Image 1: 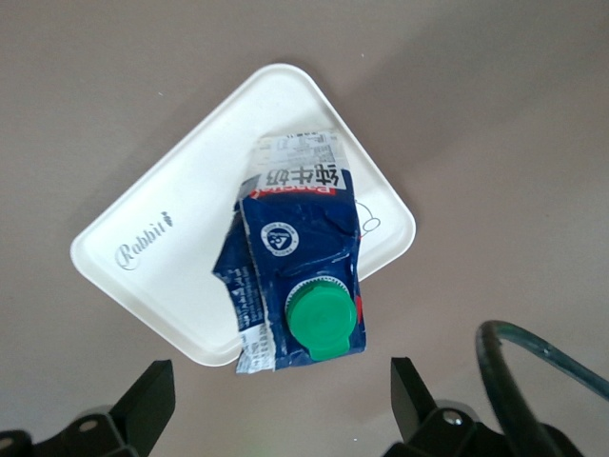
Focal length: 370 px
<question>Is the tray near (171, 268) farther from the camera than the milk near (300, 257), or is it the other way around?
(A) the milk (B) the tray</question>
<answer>B</answer>
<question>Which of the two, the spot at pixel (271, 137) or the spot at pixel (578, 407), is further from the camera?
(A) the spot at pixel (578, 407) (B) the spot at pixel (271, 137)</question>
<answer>A</answer>
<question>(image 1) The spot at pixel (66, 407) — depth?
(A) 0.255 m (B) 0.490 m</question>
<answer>B</answer>
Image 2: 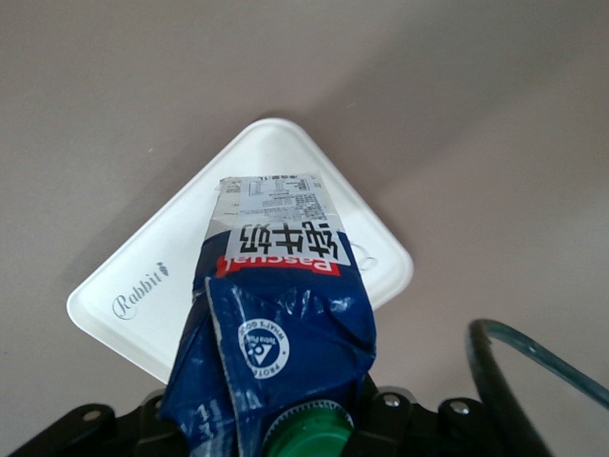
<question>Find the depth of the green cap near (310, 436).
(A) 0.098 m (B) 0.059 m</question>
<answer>A</answer>
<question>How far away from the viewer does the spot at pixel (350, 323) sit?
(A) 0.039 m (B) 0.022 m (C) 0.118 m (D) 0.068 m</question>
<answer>C</answer>
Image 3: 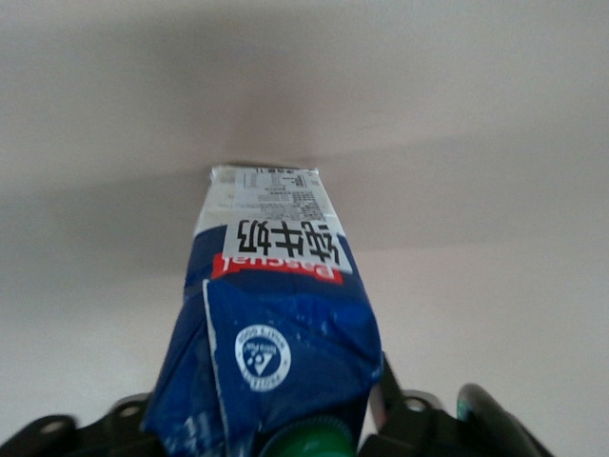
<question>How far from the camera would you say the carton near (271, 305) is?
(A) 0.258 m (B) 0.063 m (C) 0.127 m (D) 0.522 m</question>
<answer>C</answer>
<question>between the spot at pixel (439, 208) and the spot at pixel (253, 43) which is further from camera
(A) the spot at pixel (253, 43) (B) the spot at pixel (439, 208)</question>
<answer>B</answer>
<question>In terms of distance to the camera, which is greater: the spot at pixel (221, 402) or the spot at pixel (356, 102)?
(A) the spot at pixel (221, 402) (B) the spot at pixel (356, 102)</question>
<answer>B</answer>
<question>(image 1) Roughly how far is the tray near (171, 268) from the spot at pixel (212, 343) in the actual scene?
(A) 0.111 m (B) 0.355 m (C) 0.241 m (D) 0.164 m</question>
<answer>A</answer>
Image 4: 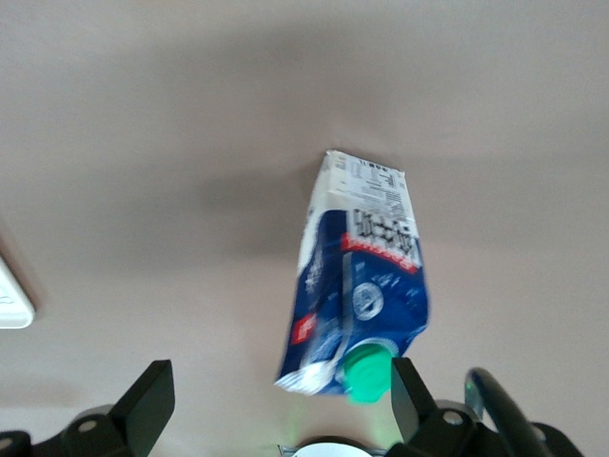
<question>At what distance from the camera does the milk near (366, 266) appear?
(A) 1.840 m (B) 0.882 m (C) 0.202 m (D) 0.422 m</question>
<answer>C</answer>
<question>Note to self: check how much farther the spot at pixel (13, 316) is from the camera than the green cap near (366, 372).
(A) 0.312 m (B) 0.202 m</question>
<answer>A</answer>
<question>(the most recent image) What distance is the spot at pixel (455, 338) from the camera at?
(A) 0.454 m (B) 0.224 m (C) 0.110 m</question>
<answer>A</answer>
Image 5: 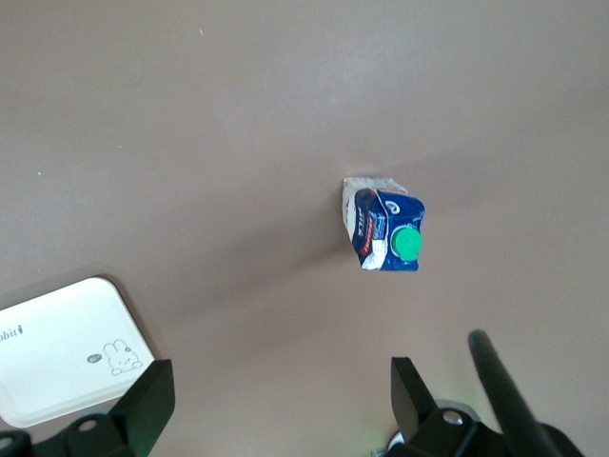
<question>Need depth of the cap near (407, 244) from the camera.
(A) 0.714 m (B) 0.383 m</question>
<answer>B</answer>
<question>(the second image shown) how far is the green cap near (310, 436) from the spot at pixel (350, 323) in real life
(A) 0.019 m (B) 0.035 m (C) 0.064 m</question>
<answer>B</answer>
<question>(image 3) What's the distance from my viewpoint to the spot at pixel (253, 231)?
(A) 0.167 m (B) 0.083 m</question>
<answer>A</answer>
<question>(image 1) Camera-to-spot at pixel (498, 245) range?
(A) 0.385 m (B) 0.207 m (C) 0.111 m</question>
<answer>A</answer>
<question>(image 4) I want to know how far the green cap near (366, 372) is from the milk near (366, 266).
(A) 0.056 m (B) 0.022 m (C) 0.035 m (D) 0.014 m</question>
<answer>A</answer>
